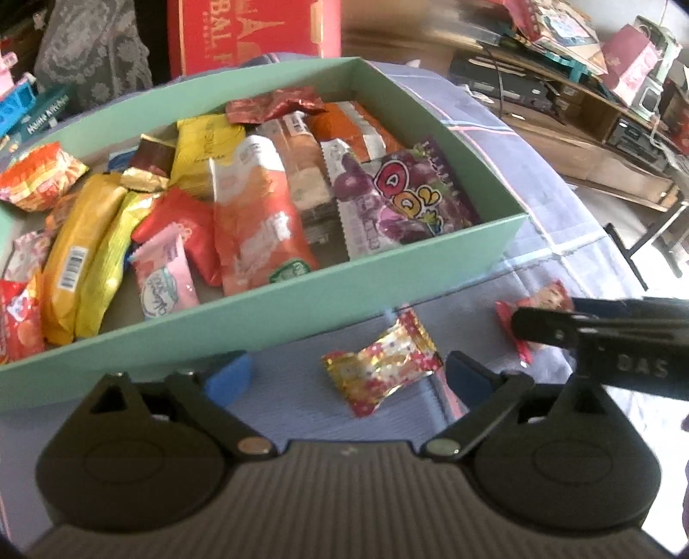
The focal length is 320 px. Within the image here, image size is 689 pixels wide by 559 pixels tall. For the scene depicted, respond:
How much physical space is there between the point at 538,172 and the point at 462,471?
34.6cm

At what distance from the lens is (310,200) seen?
0.609ft

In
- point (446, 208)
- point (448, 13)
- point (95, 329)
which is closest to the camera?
point (95, 329)

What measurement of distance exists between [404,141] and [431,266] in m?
0.142

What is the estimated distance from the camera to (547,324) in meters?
0.129

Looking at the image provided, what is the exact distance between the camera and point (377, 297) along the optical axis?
0.529ft

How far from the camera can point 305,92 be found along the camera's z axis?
0.269 meters

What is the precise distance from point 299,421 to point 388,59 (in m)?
0.770

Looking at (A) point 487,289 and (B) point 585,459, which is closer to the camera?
(B) point 585,459

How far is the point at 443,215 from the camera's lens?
187 mm

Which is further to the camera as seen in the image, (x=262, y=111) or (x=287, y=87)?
(x=287, y=87)

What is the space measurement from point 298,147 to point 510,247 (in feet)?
0.559

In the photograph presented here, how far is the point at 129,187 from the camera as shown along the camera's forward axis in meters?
0.190

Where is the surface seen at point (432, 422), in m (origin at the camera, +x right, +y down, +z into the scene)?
(0.044, 0.075, 0.149)

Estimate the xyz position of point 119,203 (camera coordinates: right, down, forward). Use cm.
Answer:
(-16.5, -5.3, 18.4)

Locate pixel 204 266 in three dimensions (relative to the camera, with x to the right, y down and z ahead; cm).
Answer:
(-8.2, -0.6, 17.2)

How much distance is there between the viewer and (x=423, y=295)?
0.608 feet

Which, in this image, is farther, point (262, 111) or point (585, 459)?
point (262, 111)

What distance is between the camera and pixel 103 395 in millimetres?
68

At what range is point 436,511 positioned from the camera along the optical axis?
0.041 m

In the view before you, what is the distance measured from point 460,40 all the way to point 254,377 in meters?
0.811

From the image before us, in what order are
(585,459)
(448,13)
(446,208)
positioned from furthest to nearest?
(448,13)
(446,208)
(585,459)

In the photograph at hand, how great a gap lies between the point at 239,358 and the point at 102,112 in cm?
27.1
